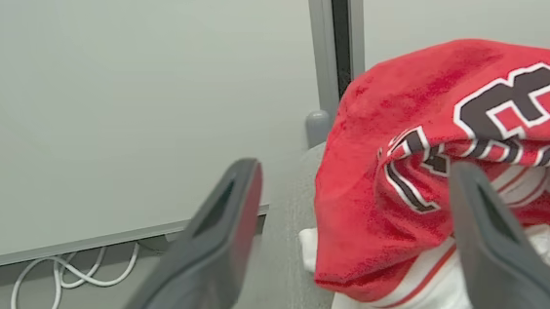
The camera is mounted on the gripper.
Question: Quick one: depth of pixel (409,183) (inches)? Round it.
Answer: 8

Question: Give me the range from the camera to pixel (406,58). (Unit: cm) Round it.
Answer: 29

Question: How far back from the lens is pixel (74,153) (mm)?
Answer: 742

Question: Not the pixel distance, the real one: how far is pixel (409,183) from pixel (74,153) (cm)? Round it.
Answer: 63

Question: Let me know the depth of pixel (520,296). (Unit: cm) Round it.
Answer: 7

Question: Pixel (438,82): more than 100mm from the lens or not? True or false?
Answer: true

